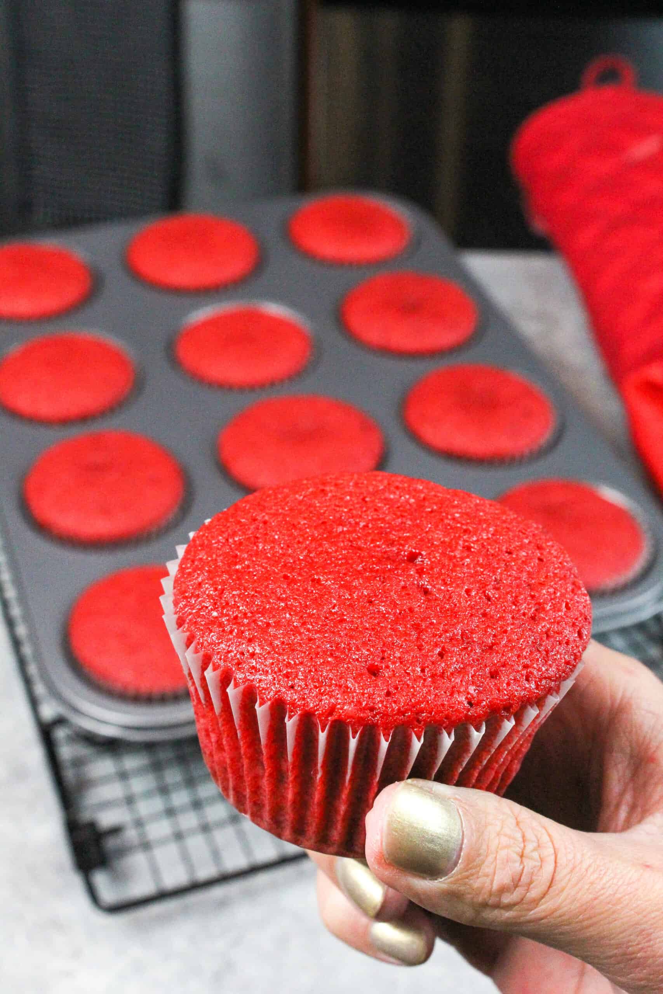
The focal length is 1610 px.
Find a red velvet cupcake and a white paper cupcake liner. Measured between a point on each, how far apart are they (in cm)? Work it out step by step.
Red velvet cupcake: pixel (368, 645), depth ≈ 25.6 cm
White paper cupcake liner: pixel (331, 756), depth ≈ 26.3 cm
Difference in the image plane ≈ 2.0 cm
Depth difference = 26.3 - 25.6 = 0.7 cm
Distance = √(difference in the image plane² + depth difference²) = √(2.0² + 0.7²) = 2.1 cm
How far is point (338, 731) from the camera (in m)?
0.257
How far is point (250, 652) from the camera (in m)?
0.257
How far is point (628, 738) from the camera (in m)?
0.324
